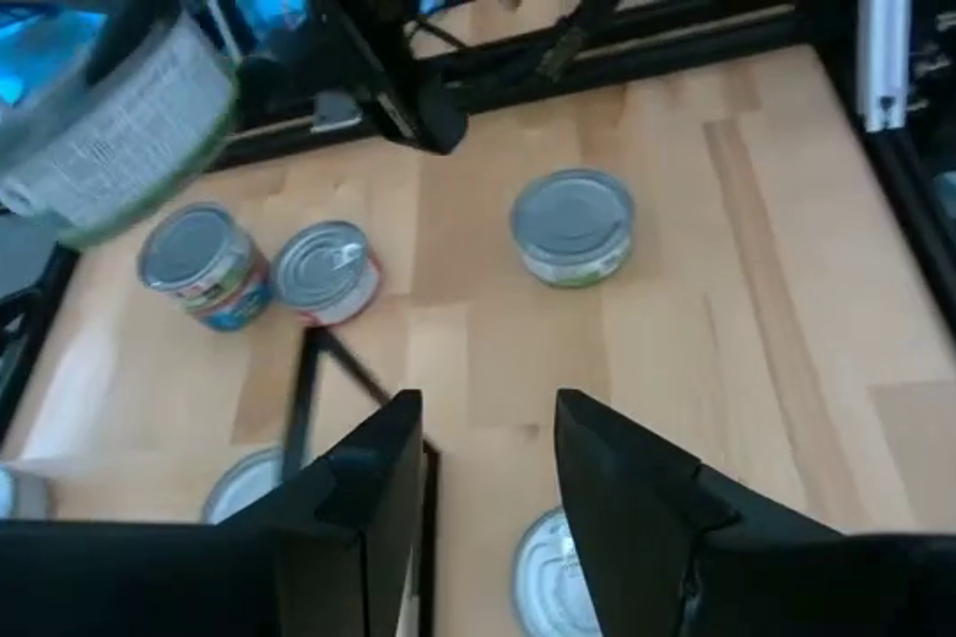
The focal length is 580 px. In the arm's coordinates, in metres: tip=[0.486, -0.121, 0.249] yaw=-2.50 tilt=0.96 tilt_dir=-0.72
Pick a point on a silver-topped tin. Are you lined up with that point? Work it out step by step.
Silver-topped tin: pixel (551, 575)
Spot straight below the gripper: (584, 602)
Error right in the picture ≈ -0.013 m
Error up in the picture ≈ 0.009 m
Picture right, in the arm's axes = (cos(yaw), sin(yaw)) = (cos(-2.50), sin(-2.50)) = (-0.801, -0.598)
Picture up, in the arm's axes = (-sin(yaw), cos(yaw)) = (0.598, -0.801)
Move = error right × picture right + error up × picture up = -0.013 × (-0.801, -0.598) + 0.009 × (0.598, -0.801) = (0.016, 0.001) m
Target = tip + move = (0.486, -0.121) + (0.016, 0.001) = (0.502, -0.120) m
Distance to move = √(0.016² + 0.001²) = 0.016 m
Lined up (within 0.02 m)? 0.016 < 0.02, so yes
